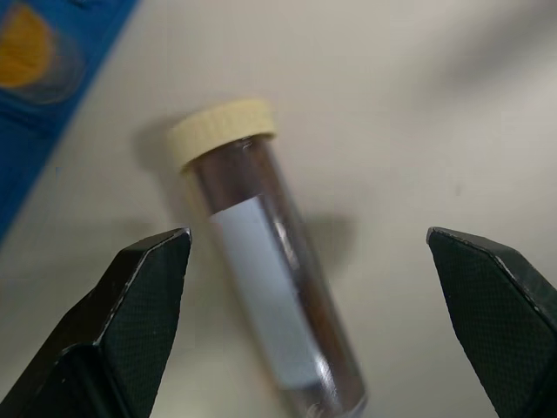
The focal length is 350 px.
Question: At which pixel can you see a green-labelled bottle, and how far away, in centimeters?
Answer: No green-labelled bottle in view.

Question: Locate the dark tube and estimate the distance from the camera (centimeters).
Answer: (265,271), 11 centimetres

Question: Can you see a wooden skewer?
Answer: No.

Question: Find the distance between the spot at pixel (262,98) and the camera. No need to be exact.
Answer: Approximately 12 centimetres.

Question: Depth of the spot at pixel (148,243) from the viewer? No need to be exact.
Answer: Approximately 8 centimetres.

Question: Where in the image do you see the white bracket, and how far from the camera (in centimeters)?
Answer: Can't see any white bracket.

